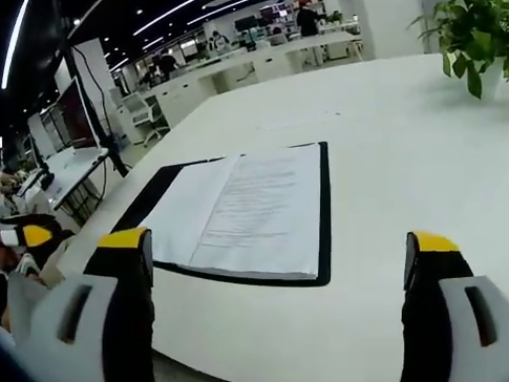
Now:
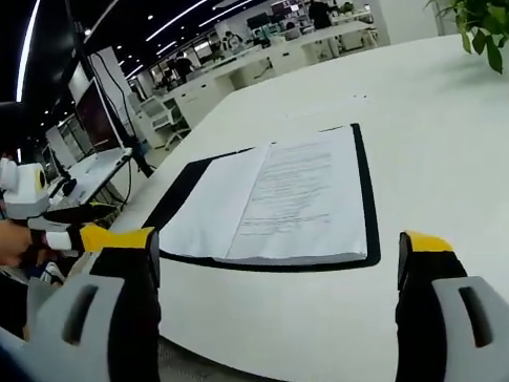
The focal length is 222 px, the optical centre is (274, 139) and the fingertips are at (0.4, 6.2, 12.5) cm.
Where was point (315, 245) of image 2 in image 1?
[270, 262]
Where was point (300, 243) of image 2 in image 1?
[256, 259]
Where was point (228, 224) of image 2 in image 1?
[191, 233]
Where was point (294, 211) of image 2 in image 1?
[254, 227]
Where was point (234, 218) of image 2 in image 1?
[198, 228]
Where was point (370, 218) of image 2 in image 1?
[325, 240]
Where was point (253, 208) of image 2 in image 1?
[216, 220]
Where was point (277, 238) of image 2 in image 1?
[236, 252]
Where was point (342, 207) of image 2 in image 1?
[299, 226]
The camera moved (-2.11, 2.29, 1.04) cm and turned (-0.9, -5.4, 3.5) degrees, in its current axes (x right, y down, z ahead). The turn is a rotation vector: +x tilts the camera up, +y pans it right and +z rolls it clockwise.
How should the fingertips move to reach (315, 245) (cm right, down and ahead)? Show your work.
In image 1: (270, 262)
Lens distortion: too large to triangulate
Depth ~ 23.8 cm
Right of the camera ~ 4.9 cm
Down from the camera ~ 12.5 cm
Offset = (right, down, depth) - fingertips = (4.9, 12.5, 23.8) - (0.4, 6.2, 12.5) = (4.5, 6.3, 11.3) cm
Between the fingers? no
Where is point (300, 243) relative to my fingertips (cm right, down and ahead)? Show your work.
In image 1: (256, 259)
Lens distortion: too large to triangulate
Depth ~ 24.9 cm
Right of the camera ~ 3.2 cm
Down from the camera ~ 12.7 cm
Offset = (right, down, depth) - fingertips = (3.2, 12.7, 24.9) - (0.4, 6.2, 12.5) = (2.8, 6.5, 12.4) cm
Between the fingers? no
